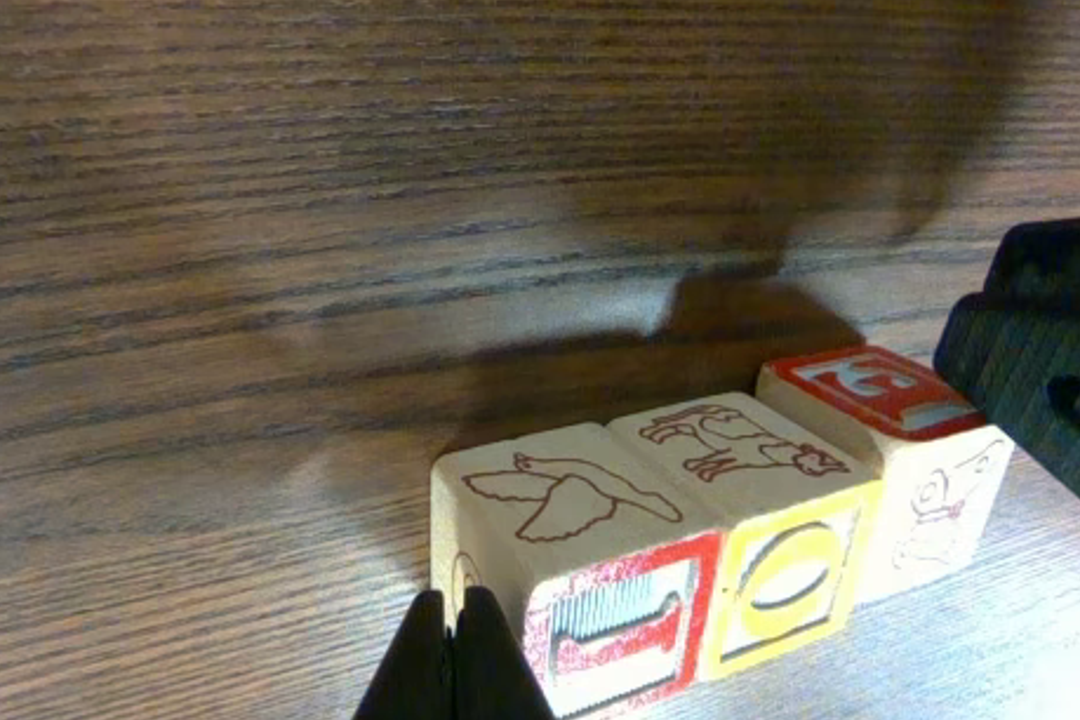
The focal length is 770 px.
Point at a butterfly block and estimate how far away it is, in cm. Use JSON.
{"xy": [860, 394], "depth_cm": 12.4}
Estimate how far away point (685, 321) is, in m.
0.125
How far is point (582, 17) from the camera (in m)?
0.098
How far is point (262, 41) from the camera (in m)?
0.084
